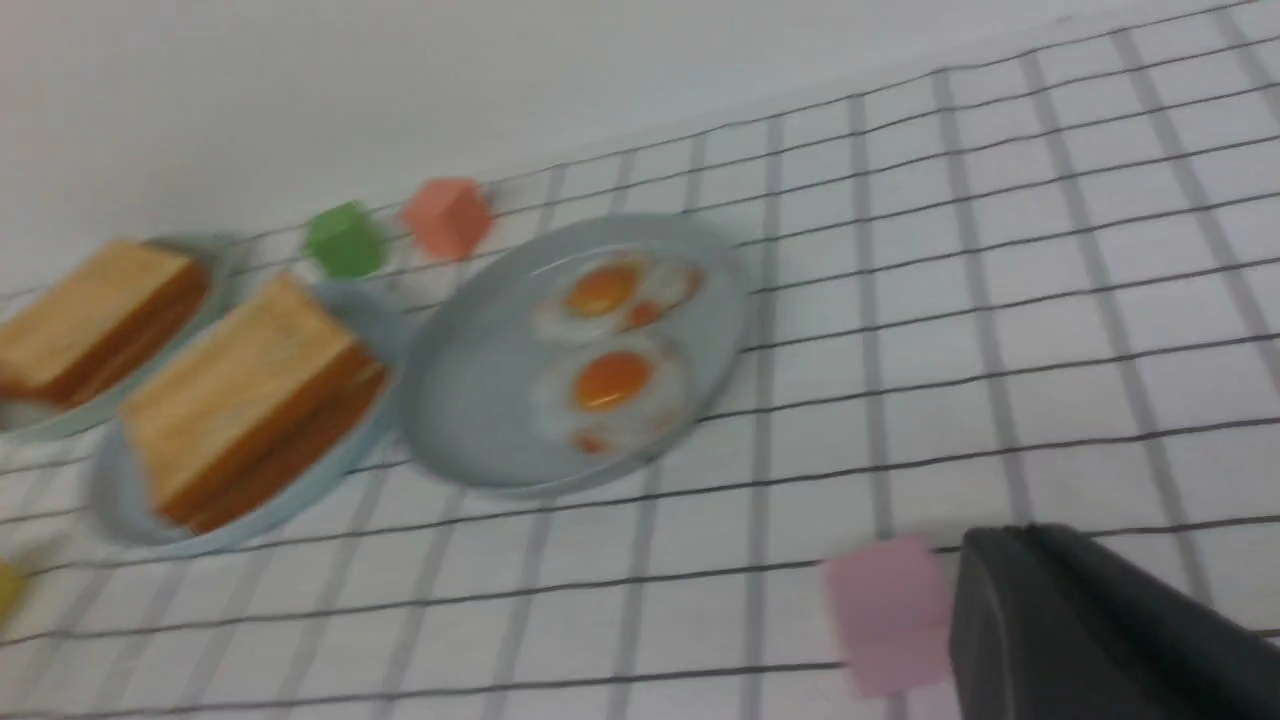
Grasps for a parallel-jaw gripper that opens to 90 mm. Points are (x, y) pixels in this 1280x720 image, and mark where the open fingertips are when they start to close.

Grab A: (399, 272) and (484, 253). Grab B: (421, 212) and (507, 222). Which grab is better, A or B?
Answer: B

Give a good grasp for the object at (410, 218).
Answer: [[403, 255], [503, 199]]

